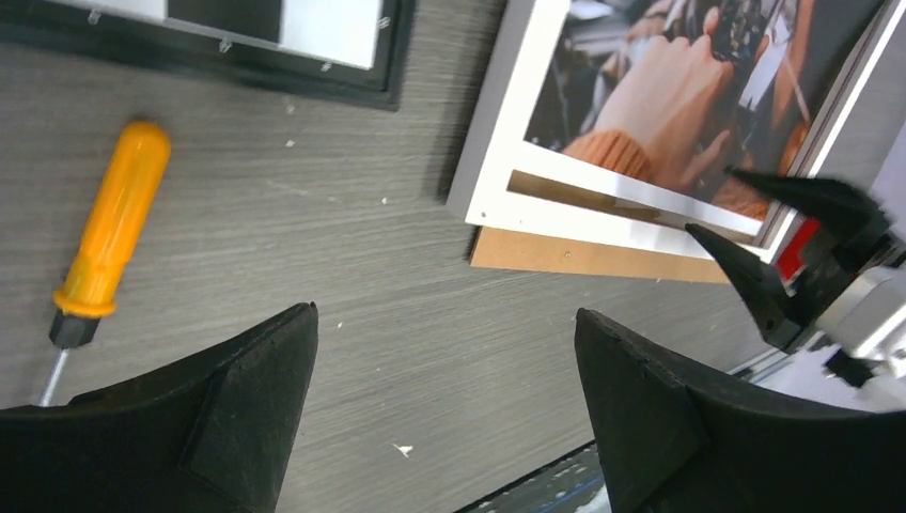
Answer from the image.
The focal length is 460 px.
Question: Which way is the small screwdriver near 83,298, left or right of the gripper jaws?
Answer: left

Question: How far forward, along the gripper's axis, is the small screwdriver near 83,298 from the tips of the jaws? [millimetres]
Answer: 14

